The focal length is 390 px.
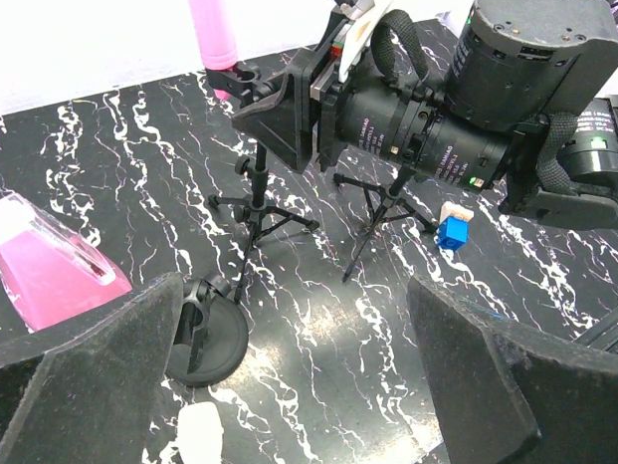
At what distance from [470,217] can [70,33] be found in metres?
0.65

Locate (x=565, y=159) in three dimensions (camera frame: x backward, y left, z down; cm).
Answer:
(-23.7, -15.5, -4.3)

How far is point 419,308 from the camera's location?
137mm

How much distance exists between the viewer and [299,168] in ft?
1.01

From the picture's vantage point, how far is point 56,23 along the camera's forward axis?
52.9 cm

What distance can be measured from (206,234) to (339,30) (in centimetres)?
37.2

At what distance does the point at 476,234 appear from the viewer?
2.103 ft

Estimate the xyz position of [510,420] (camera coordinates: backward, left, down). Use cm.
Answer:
(-7.9, -4.1, 3.8)

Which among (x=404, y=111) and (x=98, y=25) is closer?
(x=404, y=111)

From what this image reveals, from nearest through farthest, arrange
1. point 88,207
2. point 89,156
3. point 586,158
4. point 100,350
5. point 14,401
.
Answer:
point 14,401
point 100,350
point 586,158
point 88,207
point 89,156

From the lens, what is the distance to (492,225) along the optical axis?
2.154 ft

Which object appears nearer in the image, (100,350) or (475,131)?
(100,350)

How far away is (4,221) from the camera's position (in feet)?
1.01

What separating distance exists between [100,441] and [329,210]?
536 mm

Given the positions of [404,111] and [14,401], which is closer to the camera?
[14,401]

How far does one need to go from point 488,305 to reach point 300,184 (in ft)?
1.11

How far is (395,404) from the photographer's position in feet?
1.60

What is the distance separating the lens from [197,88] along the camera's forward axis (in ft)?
2.25

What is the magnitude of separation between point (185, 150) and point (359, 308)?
14.28 inches

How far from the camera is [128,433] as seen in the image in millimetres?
102

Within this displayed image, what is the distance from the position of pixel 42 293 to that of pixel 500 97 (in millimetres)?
412

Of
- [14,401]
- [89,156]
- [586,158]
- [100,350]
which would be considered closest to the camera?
[14,401]

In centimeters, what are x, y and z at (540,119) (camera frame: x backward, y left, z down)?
(-21.9, -13.0, -6.3)
